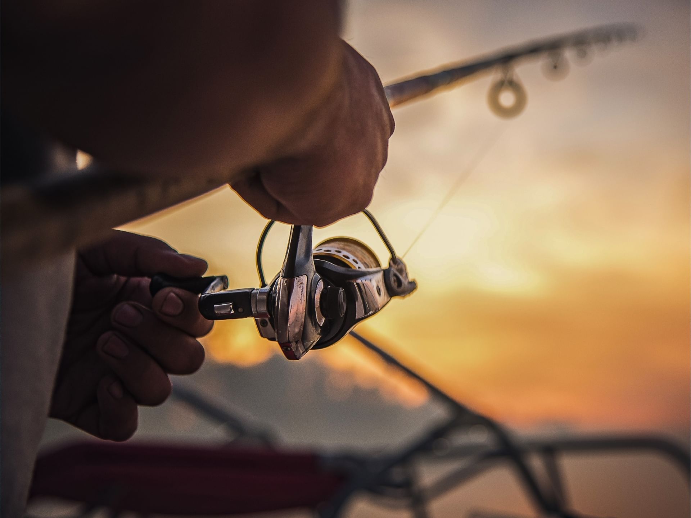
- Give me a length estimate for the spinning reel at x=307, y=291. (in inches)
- 5.0 in
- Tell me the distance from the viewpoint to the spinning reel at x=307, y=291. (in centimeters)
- 47.2 cm
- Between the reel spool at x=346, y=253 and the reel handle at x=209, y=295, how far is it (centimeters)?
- 7.6 cm
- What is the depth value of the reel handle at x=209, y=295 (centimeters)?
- 49.0 cm
